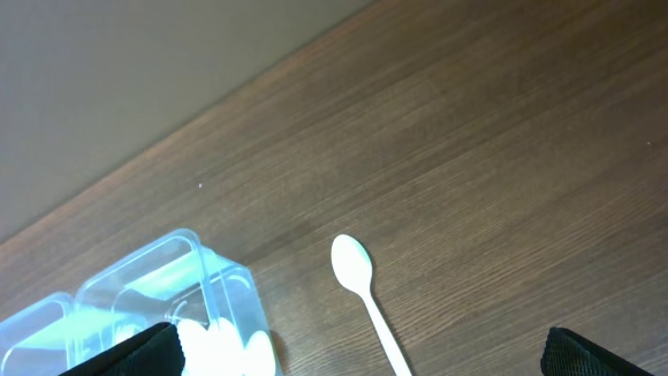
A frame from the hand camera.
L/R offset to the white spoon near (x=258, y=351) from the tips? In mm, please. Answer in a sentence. The off-center distance of the white spoon near (x=258, y=351) from the gripper centerline is 100 mm left.
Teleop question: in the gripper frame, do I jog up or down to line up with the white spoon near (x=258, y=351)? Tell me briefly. Shift down.
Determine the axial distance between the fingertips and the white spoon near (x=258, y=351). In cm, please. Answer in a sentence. Counting only the direction the gripper points, the white spoon near (x=258, y=351) is ahead of the jaw tips by 19.5 cm.
